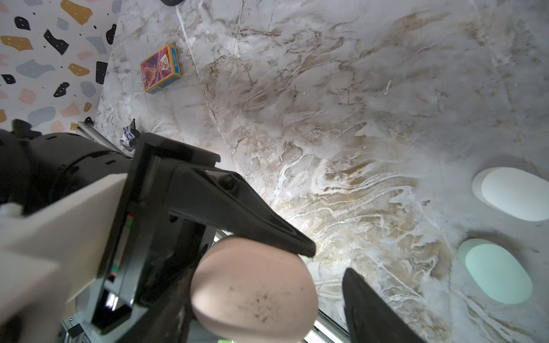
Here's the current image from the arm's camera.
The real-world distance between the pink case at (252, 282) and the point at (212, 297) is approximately 1.8 cm.
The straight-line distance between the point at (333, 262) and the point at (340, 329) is 9.2 cm.
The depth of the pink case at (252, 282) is 8.8 cm.
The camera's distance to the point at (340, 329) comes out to 28.1 cm.
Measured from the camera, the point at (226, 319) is 8.5 cm away.
